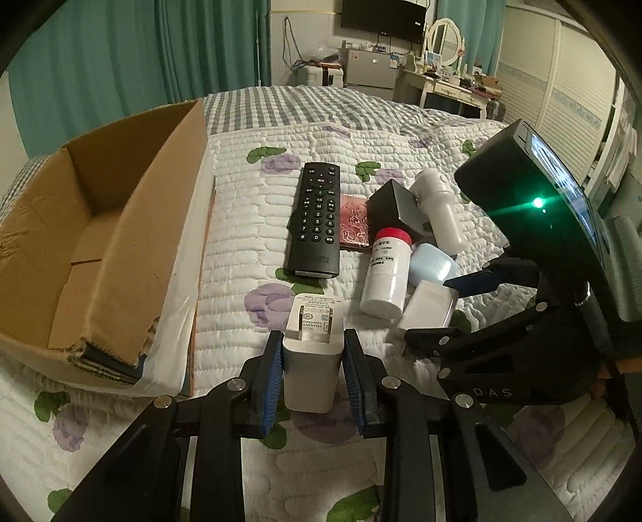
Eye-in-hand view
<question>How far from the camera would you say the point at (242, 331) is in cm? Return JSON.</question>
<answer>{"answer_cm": 16.9}</answer>
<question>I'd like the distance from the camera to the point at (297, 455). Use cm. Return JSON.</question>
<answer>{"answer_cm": 11.8}</answer>
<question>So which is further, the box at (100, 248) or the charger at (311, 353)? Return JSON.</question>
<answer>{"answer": "box"}</answer>
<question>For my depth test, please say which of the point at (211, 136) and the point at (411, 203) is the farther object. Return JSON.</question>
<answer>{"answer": "point at (211, 136)"}</answer>
